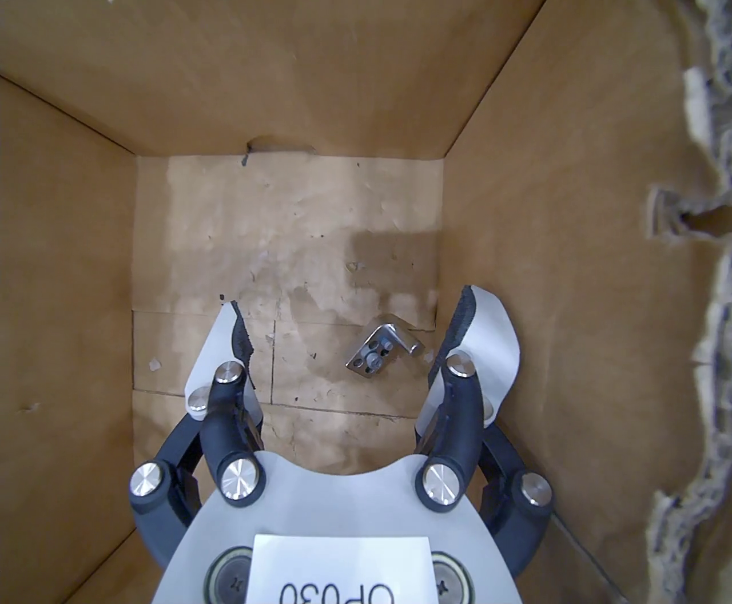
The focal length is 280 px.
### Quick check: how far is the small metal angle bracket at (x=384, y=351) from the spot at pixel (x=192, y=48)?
I'd say 17.3 centimeters.

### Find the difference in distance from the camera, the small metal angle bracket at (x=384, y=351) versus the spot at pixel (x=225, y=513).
11.2 centimeters, approximately.

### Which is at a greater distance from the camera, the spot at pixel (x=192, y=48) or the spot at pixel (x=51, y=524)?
The spot at pixel (x=51, y=524), it's more distant.

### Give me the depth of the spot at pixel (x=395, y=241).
Maybe 18.5 centimeters.

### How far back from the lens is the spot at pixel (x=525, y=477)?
The spot at pixel (x=525, y=477) sits about 7.0 centimeters away.

